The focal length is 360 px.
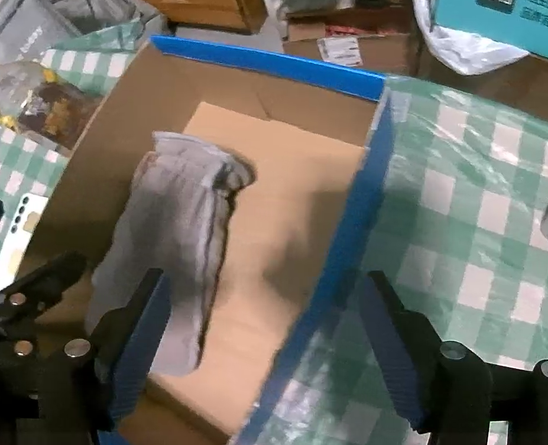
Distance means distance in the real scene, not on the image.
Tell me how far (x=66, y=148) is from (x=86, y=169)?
0.343ft

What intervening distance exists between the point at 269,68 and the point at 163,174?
0.118 m

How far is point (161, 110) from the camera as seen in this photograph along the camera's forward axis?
338 millimetres

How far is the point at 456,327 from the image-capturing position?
0.270 meters

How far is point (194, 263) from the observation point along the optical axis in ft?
0.948

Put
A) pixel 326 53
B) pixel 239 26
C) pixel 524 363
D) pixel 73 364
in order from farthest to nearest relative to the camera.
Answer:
pixel 239 26 > pixel 326 53 > pixel 524 363 > pixel 73 364

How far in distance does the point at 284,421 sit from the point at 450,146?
0.907 feet

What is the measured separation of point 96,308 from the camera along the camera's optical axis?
281mm

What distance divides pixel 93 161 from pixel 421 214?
287mm

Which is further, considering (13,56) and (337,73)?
(13,56)

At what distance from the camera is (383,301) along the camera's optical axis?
10.1 centimetres

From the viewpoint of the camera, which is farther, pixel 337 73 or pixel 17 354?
pixel 337 73

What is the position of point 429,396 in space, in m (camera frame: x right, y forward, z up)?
(0.034, 0.069, -0.039)

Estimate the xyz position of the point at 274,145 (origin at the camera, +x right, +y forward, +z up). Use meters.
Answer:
(0.000, 0.341, 0.073)

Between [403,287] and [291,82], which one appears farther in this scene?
[403,287]

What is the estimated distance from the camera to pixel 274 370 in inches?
7.20

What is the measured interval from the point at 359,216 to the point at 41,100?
0.315m

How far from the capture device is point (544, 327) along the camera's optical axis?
25.3 centimetres

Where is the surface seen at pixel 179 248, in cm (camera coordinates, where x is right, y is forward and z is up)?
(-7.5, 28.4, -2.1)

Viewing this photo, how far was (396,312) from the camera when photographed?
3.76 inches

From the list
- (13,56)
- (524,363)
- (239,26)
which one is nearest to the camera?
(524,363)

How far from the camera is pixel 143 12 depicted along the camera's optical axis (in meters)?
0.790

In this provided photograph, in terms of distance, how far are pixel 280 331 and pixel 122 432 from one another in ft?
0.499
